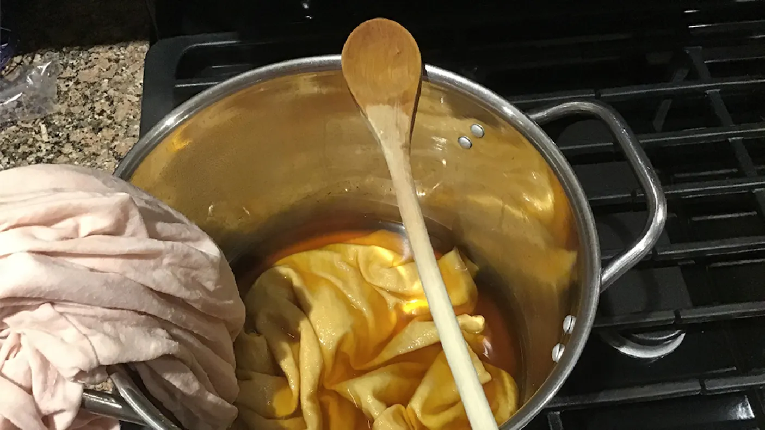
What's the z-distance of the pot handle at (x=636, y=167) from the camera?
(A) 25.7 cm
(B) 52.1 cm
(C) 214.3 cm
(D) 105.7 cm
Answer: B
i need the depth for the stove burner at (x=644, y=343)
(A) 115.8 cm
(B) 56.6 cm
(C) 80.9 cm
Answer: B
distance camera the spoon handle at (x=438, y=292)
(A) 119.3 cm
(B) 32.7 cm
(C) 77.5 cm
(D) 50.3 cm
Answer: D
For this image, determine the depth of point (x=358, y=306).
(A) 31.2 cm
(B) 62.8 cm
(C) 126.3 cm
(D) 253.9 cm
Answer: B
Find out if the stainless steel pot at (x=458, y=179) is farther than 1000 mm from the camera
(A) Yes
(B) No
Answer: B
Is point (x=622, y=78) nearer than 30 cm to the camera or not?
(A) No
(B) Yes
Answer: A
